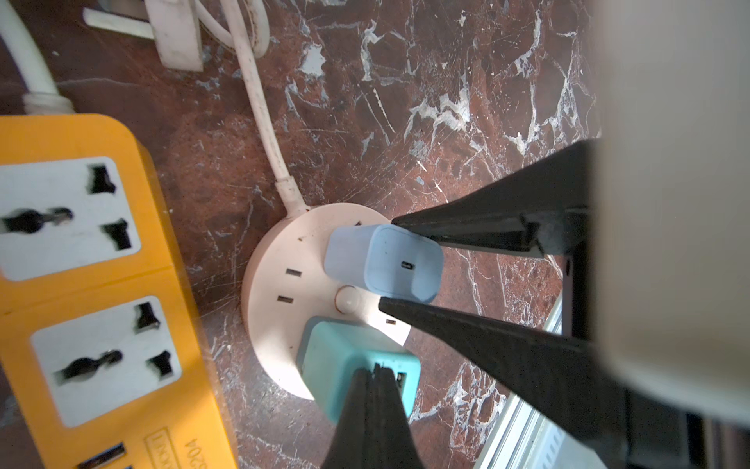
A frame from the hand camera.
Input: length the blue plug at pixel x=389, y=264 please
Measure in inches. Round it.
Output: 2
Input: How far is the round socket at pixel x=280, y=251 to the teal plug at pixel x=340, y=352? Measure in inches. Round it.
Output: 2
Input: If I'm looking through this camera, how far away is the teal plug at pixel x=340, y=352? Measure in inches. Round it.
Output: 4
